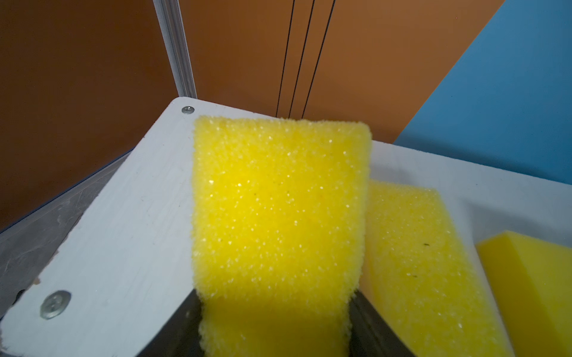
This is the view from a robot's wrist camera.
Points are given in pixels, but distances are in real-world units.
Input: What distance separates the spot at pixel (62, 123) from the spot at pixel (167, 222)?
Output: Just about 53.6 cm.
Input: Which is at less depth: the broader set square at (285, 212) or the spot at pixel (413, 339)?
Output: The camera can't see the broader set square from here.
